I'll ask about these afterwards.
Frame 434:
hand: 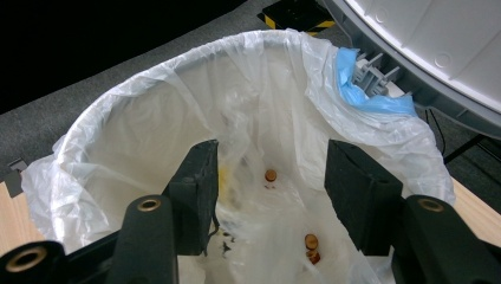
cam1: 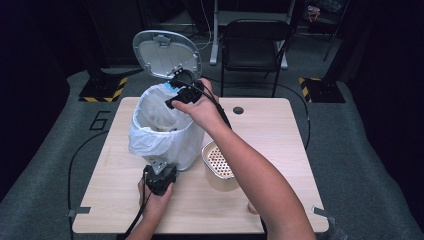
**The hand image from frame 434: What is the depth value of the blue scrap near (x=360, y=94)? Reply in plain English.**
172 mm or so.

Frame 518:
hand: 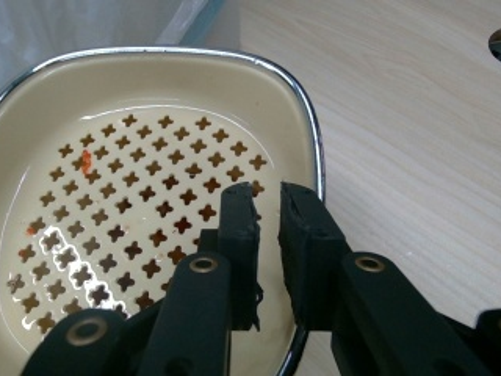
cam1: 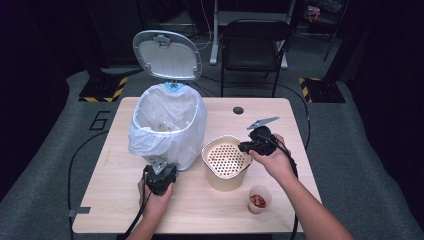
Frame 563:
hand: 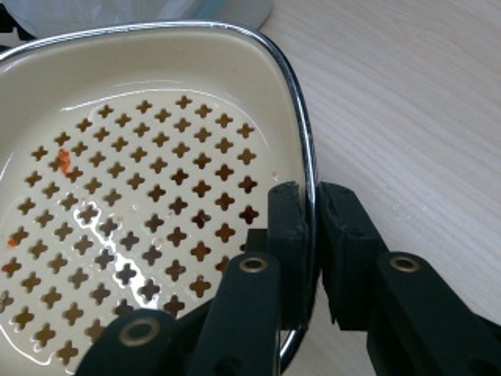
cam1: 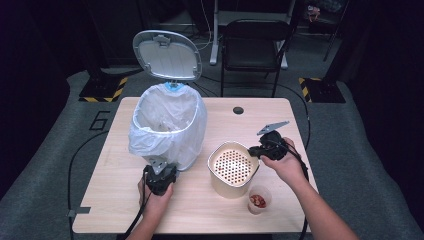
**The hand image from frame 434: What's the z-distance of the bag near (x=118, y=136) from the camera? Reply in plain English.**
186 mm or so.

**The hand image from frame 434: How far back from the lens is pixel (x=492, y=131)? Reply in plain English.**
Approximately 131 mm.

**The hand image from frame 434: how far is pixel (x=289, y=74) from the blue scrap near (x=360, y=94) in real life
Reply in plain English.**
I'd say 69 mm.

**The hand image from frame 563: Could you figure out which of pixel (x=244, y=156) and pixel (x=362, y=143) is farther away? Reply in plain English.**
Pixel (x=362, y=143) lies farther out.

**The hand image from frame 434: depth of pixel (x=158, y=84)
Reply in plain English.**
The camera is 181 mm from pixel (x=158, y=84).

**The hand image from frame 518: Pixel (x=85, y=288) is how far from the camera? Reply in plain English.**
It's 116 mm away.

